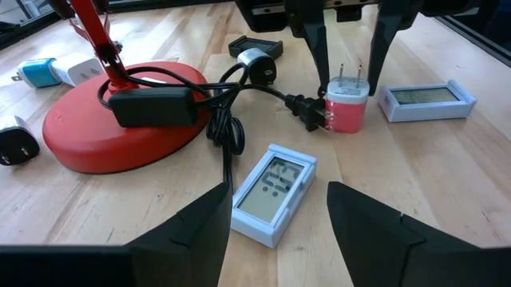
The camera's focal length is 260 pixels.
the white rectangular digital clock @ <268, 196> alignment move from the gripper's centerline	Left by 0.2 inches, down by 1.0 inches.
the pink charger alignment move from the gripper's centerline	Right by 2.2 inches, up by 1.2 inches.
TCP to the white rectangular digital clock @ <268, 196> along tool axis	1.4 inches.
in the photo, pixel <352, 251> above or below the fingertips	Below.
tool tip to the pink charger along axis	3.9 inches.
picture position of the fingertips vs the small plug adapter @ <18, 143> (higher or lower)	Lower.
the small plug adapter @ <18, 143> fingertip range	9.1 inches.
